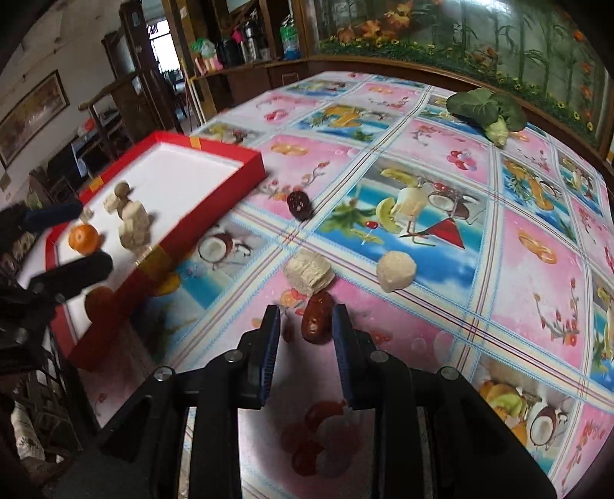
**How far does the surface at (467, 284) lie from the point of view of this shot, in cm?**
~13.3 centimetres

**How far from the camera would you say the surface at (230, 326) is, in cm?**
~14.0 centimetres

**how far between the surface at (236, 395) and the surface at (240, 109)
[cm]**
~44.8 centimetres

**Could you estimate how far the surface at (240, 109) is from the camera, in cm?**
~37.1 centimetres

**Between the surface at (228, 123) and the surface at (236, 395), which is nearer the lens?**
the surface at (236, 395)

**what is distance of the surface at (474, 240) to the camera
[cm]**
~15.3 centimetres

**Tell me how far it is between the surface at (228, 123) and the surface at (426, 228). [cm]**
~34.5 centimetres

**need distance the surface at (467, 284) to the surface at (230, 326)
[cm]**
~16.1 centimetres

